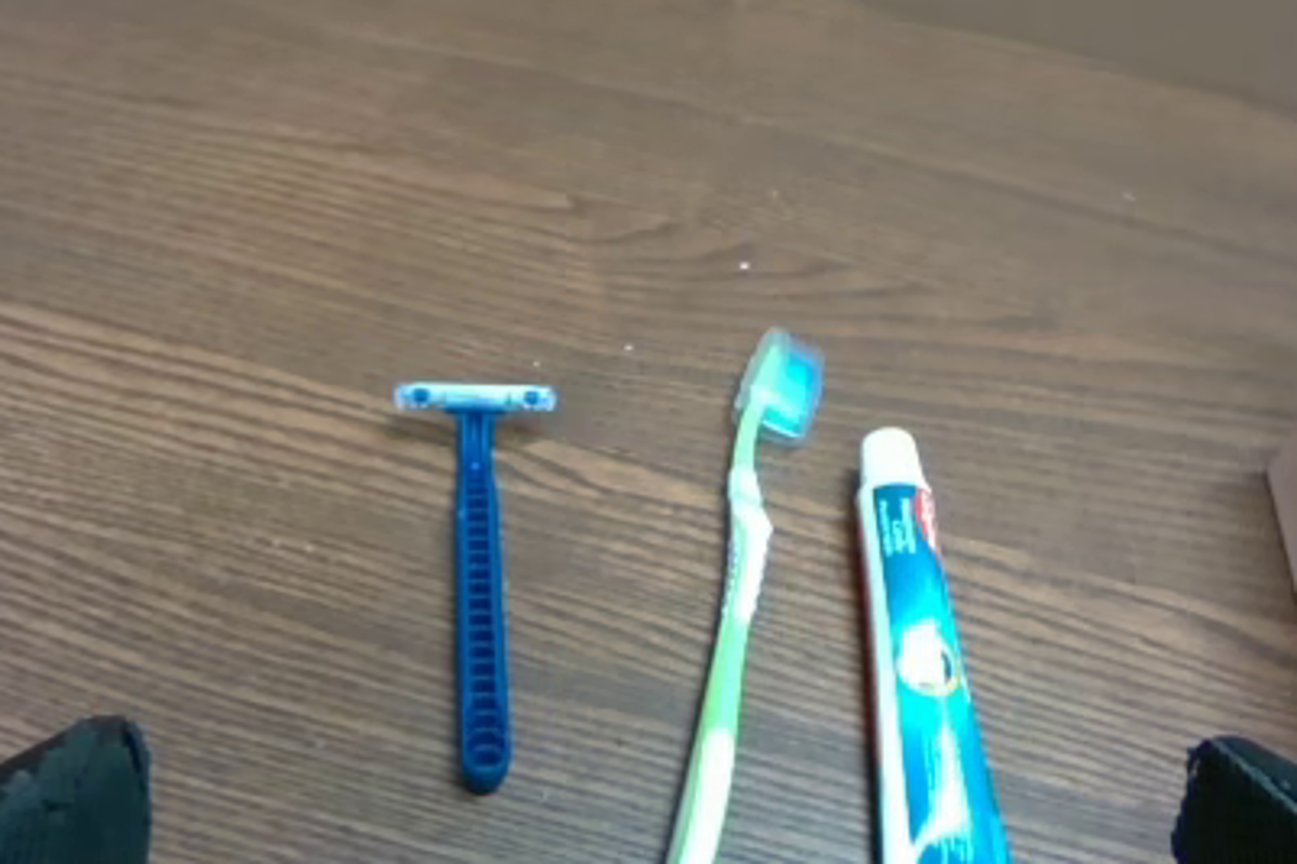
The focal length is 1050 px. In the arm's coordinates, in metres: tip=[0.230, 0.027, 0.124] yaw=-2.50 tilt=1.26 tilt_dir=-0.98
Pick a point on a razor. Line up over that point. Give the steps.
Razor: at (480, 402)
Where the gripper would land: below the image
Error right in the image ≈ -0.032 m
Error up in the image ≈ 0.164 m
Image right, in the arm's axes = (cos(yaw), sin(yaw)) = (cos(-2.50), sin(-2.50)) = (-0.801, -0.598)
Image up, in the arm's axes = (-sin(yaw), cos(yaw)) = (0.598, -0.801)
Move = error right × image right + error up × image up = -0.032 × (-0.801, -0.598) + 0.164 × (0.598, -0.801) = (0.124, -0.112) m
Goal = tip + move = (0.230, 0.027) + (0.124, -0.112) = (0.354, -0.085) m
Length of the move = √(0.124² + (-0.112)²) = 0.167 m
Lined up before the move (within 0.02 m)? 0.167 ≥ 0.02, so no
